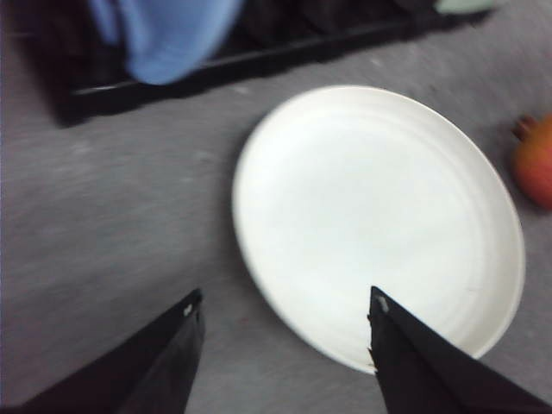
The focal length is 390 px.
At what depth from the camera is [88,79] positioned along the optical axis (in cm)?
25.6

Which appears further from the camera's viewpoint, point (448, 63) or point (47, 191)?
point (448, 63)

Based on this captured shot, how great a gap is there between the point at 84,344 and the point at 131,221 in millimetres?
76

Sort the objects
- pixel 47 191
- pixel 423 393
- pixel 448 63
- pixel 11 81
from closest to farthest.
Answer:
1. pixel 423 393
2. pixel 47 191
3. pixel 11 81
4. pixel 448 63

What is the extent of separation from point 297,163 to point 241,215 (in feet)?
0.226

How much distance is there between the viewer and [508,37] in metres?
0.408

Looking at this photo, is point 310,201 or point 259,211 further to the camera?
point 310,201

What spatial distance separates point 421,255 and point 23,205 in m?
0.264

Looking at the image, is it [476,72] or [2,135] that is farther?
[476,72]

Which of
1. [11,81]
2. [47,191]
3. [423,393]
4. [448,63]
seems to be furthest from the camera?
[448,63]

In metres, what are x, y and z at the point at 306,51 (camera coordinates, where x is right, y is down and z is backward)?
(0.016, -0.126, -0.318)

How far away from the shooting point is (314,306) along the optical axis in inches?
9.83

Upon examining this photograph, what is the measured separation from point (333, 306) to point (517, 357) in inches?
5.53

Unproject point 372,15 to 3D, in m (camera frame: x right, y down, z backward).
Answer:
(0.073, -0.164, -0.339)

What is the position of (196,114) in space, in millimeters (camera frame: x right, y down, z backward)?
(-68, -69, -292)

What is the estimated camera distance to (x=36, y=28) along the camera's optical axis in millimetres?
199

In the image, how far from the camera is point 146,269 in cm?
24.2

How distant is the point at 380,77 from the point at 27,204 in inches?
11.33

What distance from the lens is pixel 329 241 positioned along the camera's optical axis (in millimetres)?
273

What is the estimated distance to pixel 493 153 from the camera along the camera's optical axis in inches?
13.58

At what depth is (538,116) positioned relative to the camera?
374mm

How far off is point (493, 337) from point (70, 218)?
278 mm

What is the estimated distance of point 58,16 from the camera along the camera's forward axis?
27.3 centimetres
